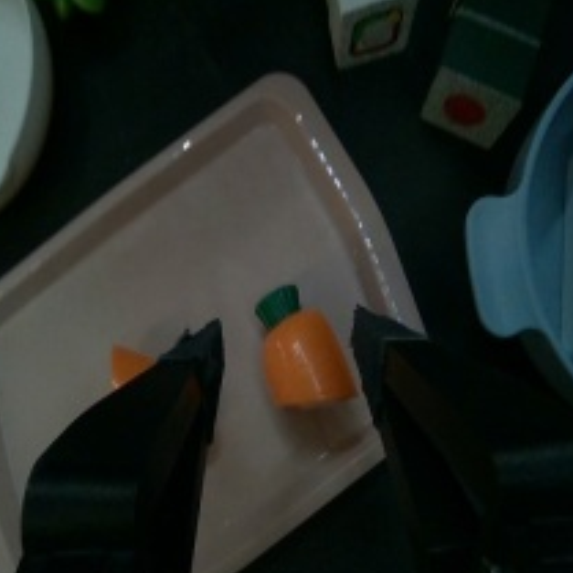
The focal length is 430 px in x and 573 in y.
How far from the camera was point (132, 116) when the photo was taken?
0.234m

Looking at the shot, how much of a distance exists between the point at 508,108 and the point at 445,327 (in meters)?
0.078

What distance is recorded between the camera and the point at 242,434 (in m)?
0.205

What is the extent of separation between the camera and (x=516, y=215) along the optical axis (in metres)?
0.161

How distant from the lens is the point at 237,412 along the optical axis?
206 mm

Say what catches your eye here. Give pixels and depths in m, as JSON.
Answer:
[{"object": "tray", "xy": [78, 291], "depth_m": 0.220}]

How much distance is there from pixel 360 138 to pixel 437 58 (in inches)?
2.04

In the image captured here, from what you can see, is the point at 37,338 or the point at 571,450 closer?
the point at 571,450

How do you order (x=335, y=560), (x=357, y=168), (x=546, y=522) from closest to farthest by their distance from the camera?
(x=546, y=522), (x=335, y=560), (x=357, y=168)

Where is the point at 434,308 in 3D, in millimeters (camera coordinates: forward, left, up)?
(209, -70, -8)

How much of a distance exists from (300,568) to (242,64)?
0.637 feet

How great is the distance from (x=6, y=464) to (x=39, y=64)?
15.1 cm

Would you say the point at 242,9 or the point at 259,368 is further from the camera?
the point at 242,9

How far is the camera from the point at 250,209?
221 mm

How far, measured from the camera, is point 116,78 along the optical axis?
0.782ft

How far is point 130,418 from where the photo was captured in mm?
86

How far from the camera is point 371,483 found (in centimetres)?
20.0

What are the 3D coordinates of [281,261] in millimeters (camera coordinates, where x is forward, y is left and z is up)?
(216, 3, 9)
